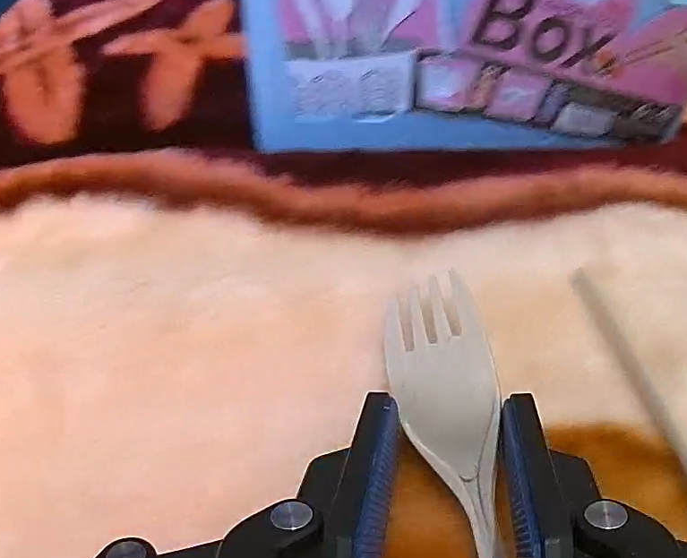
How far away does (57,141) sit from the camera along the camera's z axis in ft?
0.715

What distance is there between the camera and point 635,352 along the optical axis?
0.144 m

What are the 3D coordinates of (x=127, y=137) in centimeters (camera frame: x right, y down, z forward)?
(-9.3, -5.8, 21.6)

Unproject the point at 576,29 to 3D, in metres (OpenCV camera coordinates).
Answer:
(0.077, -0.087, 0.164)

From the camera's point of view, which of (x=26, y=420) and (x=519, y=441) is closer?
(x=519, y=441)

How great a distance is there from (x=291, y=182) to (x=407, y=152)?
4.5cm

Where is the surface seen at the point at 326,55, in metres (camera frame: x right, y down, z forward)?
(-0.008, -0.074, 0.175)

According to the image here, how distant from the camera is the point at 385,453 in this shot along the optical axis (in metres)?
0.109

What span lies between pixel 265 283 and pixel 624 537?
11.9cm

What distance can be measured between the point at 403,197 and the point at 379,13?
0.062 metres

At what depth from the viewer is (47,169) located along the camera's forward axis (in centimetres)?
19.7

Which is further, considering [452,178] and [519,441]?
[452,178]

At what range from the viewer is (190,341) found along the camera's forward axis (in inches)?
5.95

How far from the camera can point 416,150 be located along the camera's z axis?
0.202m

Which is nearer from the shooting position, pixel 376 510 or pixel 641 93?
pixel 376 510

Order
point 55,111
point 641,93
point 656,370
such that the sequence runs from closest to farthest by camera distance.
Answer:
1. point 656,370
2. point 641,93
3. point 55,111

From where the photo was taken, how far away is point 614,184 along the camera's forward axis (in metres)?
0.190

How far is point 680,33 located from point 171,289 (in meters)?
0.201

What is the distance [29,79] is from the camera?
243 millimetres

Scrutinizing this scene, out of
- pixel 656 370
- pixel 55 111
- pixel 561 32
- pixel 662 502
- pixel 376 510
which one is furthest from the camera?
pixel 55 111

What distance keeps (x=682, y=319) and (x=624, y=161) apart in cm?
7.8

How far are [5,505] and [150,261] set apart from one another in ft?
0.285

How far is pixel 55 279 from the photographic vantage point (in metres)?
0.164
